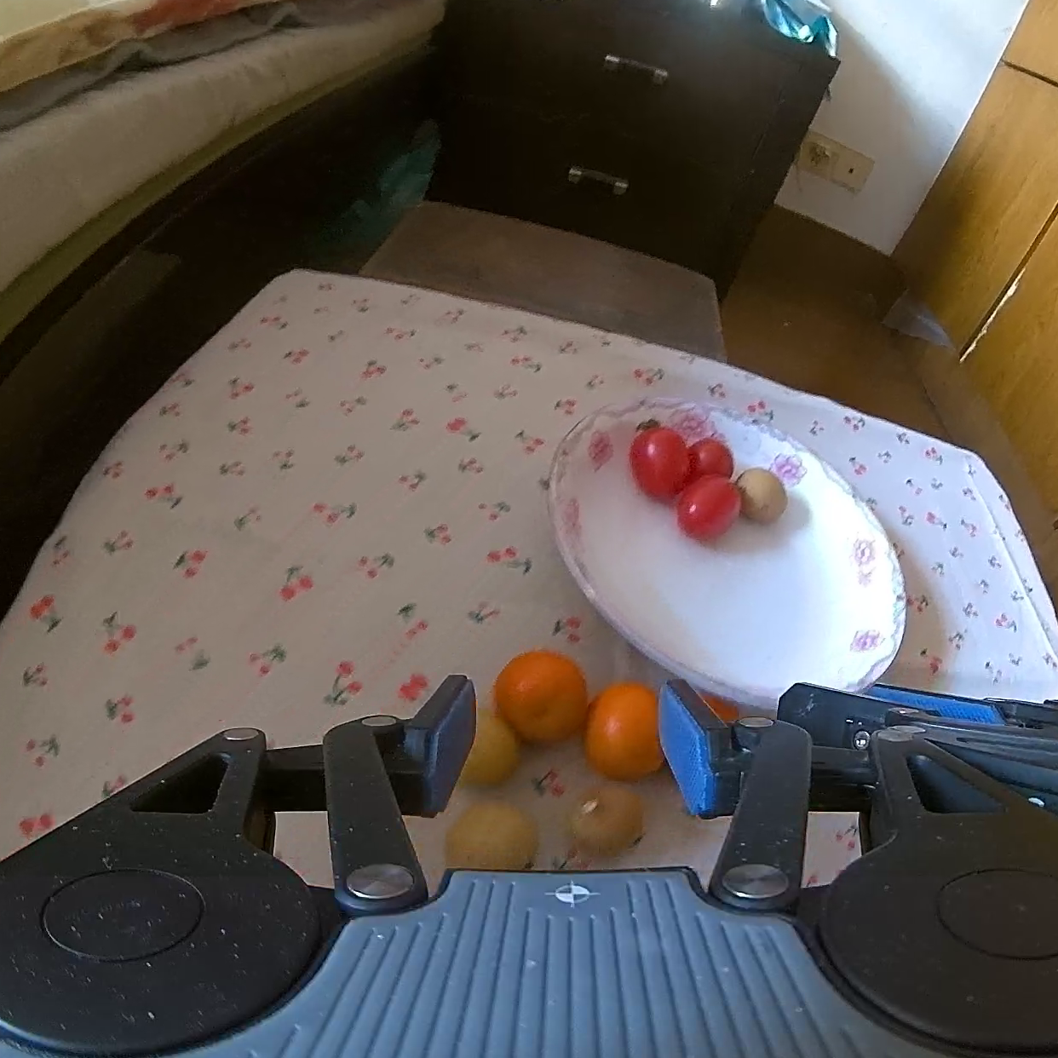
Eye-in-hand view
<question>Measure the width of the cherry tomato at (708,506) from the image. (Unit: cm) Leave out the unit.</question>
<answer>3.4</answer>
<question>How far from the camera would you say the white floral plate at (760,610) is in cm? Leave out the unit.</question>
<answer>29.0</answer>
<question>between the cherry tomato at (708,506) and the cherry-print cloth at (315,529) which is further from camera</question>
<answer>cherry tomato</answer>
